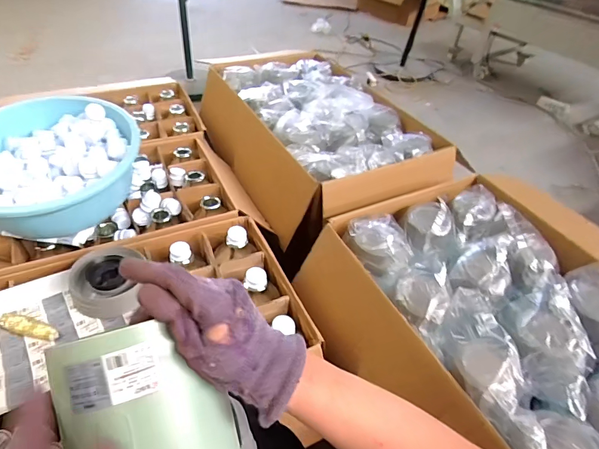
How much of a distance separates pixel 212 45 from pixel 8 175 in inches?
87.85

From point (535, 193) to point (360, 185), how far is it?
47.3cm

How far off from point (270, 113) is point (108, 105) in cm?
43.0

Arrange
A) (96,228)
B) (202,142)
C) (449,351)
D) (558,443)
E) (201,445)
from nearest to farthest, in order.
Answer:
(201,445) → (558,443) → (449,351) → (96,228) → (202,142)

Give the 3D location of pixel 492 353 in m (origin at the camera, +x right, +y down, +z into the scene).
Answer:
(0.294, 0.197, 0.600)

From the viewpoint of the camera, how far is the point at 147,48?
213.5cm

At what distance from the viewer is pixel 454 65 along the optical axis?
7.333 feet

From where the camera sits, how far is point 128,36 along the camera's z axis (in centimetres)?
210.2

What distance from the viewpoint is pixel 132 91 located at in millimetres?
1231

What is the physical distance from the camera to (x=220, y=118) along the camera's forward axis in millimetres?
1193

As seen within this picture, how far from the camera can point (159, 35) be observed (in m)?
2.11

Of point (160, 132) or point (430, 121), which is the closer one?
point (160, 132)

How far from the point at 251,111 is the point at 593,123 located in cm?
168.0

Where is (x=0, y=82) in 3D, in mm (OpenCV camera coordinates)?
(-1488, -707, 1787)

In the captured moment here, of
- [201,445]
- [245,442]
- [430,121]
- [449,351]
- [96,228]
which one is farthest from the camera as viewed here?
[430,121]

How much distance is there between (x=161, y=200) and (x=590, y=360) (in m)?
0.85

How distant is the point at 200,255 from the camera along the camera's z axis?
2.727 ft

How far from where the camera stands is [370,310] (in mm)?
655

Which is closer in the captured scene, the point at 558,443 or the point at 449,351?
the point at 558,443

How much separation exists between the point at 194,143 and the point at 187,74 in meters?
1.03

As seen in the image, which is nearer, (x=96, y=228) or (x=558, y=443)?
(x=558, y=443)

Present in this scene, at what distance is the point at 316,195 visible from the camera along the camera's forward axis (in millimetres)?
880

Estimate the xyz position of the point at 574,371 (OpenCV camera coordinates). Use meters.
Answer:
(0.433, 0.233, 0.629)
